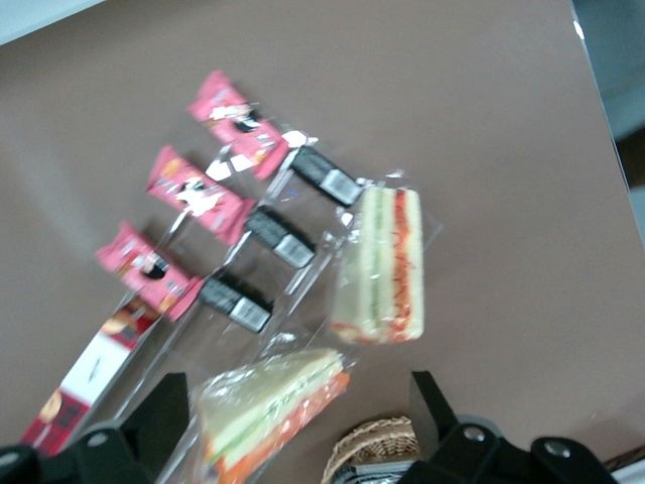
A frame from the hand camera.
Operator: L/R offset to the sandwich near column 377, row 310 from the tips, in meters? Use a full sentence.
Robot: Seen from the wrist camera, the sandwich near column 377, row 310 is offset from the fingertips by 0.05 m to the right.
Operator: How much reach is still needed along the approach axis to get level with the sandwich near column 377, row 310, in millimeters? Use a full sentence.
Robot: The approach-axis offset between the TCP and the sandwich near column 377, row 310 is 127 mm.
